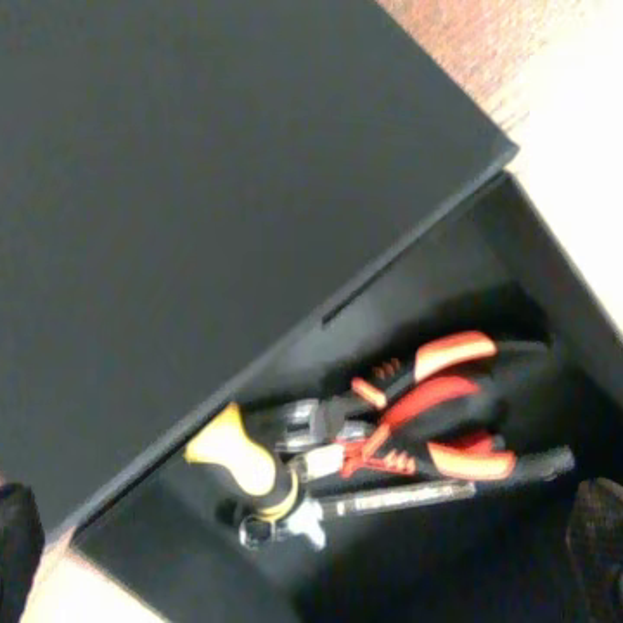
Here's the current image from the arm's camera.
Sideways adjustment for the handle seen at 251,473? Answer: left by 23 millimetres
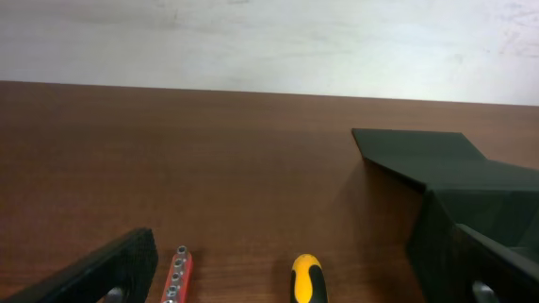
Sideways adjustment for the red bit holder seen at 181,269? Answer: left by 101 millimetres
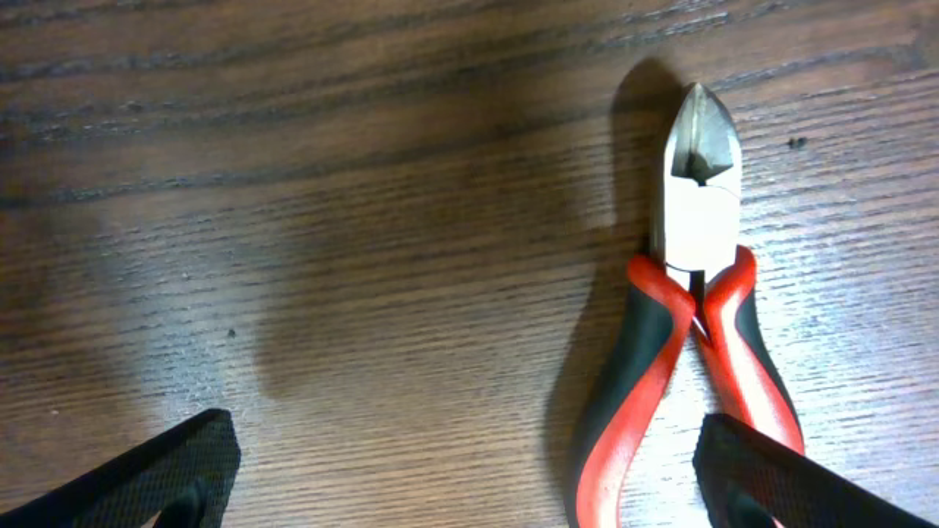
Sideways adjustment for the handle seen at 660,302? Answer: right by 35 millimetres
